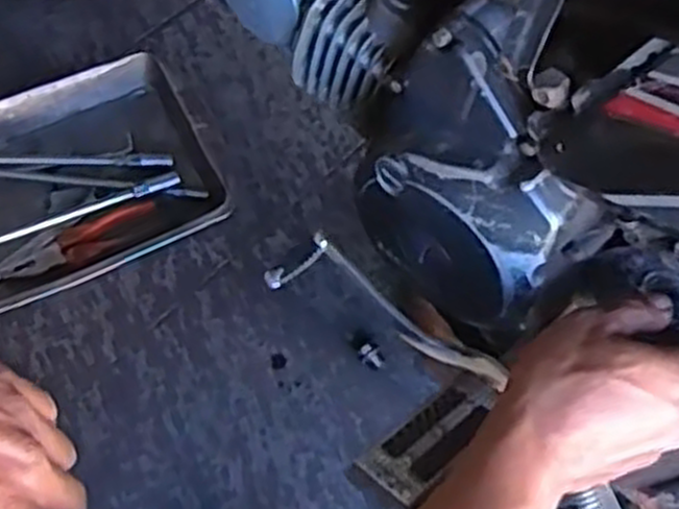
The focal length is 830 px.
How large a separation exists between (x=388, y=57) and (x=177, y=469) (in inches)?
16.34

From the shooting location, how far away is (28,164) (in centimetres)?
84.7

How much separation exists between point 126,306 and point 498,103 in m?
0.485

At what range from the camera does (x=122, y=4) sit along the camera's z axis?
3.247 feet

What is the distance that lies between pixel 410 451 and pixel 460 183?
0.454ft

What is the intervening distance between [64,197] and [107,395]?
0.720ft

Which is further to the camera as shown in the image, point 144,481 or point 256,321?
point 256,321

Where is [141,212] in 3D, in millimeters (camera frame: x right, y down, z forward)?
(-201, -43, 829)

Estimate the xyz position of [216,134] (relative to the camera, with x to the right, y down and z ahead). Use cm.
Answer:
(-13.1, -12.8, 86.7)

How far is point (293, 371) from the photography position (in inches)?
30.81

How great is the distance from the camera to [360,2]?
19.89 inches

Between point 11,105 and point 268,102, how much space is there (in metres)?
0.283

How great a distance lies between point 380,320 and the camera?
0.804 metres

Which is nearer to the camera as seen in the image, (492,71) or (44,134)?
(492,71)

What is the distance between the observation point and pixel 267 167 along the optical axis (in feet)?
2.907

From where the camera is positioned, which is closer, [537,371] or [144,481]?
[537,371]

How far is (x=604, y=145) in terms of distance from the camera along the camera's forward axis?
0.387 metres

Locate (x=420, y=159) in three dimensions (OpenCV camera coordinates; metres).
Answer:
(0.043, -0.052, 0.457)

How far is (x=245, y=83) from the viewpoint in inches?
36.66

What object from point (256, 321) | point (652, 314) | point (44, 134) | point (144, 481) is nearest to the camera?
point (652, 314)

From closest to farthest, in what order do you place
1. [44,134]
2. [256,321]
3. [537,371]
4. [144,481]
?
1. [537,371]
2. [144,481]
3. [256,321]
4. [44,134]

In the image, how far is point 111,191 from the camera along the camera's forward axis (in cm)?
84.0

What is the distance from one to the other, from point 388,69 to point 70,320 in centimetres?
43.4
